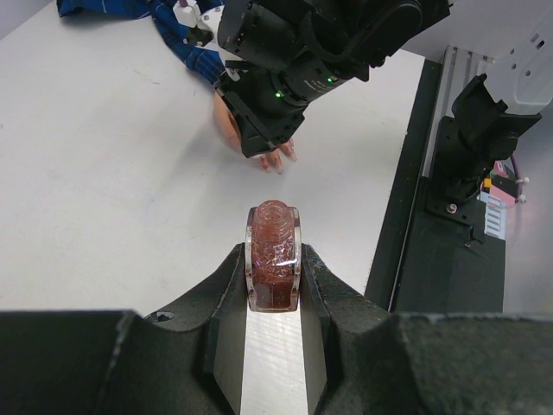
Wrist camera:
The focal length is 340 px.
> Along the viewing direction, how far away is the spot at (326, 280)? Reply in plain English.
It's 4.0 in away.
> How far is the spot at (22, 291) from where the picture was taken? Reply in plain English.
15.0 in, roughly.
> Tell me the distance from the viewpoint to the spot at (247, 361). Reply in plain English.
It's about 14.5 in away.
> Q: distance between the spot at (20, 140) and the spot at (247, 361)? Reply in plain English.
Around 17.4 in, point to point.
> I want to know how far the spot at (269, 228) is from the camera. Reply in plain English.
Approximately 4.9 in.
